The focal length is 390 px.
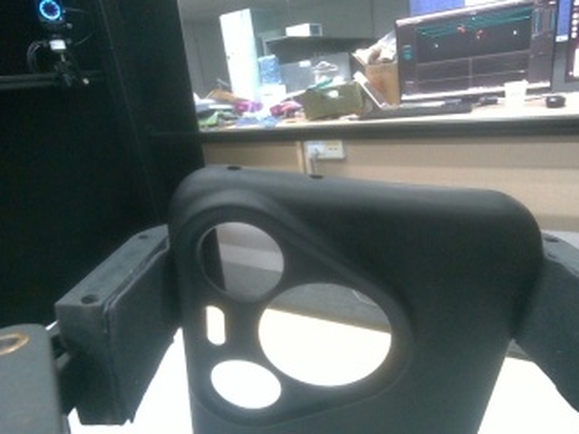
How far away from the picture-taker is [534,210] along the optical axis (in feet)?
4.598

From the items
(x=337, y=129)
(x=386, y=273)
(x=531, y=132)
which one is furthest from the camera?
(x=337, y=129)

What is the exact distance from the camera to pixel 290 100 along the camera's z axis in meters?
2.030

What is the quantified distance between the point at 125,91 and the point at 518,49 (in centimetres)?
150.4

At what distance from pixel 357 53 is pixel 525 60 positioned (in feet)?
2.366

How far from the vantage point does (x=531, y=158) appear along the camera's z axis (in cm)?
133.3

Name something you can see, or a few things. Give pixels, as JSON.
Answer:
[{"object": "black phone case", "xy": [355, 317]}]

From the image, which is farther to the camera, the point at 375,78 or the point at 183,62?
the point at 375,78

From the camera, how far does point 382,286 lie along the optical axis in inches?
3.16

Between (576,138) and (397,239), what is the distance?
1508mm

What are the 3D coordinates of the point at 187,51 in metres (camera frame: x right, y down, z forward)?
(-0.342, -0.556, 1.330)

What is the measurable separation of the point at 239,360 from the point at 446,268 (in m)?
0.050

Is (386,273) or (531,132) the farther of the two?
(531,132)

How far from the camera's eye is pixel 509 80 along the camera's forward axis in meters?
1.567

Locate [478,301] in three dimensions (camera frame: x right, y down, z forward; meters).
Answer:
(0.039, 0.017, 0.079)

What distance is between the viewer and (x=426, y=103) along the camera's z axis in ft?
5.645

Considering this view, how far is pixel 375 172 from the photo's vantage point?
5.367 feet

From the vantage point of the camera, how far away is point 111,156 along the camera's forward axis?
1.493m
